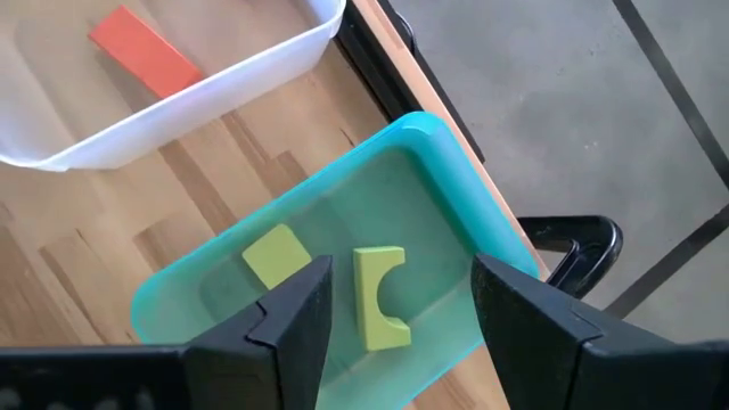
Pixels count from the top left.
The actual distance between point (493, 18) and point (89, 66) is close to 1285 mm.
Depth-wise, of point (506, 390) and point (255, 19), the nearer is point (506, 390).
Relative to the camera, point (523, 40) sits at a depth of 1257 mm.
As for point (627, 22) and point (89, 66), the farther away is point (627, 22).
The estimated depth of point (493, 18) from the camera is 1236 mm.
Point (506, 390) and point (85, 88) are 287 mm apart.
